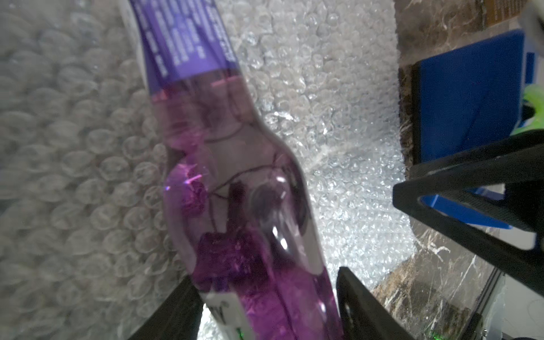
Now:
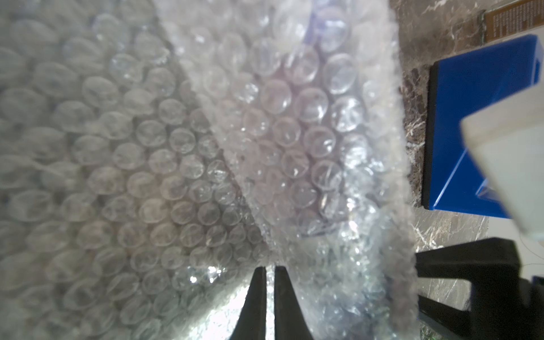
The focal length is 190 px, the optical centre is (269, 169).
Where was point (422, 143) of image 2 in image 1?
[411, 146]
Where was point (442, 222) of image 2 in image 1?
hidden
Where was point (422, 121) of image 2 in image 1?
[410, 123]
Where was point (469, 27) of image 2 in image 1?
[465, 12]
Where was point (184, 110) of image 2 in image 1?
[125, 157]
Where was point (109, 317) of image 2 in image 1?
out of view
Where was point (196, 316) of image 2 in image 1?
out of view
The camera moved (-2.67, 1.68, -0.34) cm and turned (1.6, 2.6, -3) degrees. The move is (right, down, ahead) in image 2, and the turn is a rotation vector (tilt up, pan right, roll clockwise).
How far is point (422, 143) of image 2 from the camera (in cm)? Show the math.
Match in image 1: (411, 146)
Lens distortion: small
Corrected for the turn = (411, 146) rotated by (-1.6, -2.6, 3) degrees = (399, 159)
Parallax in x = 399 - 422 = -23 px
Pixels from centre = 399 - 269 = 130 px
Depth = (focal length × move right - pixels from centre × move ahead) / parallax = (190 × (-2.67) - 130 × (-0.34)) / (-23) = (-507.3 - (-44.2)) / (-23) = -463.1 / (-23) = 20.1 cm
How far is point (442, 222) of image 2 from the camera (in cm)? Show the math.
Match in image 1: hidden, so can't triangulate
Estimated depth ≈ 26.7 cm
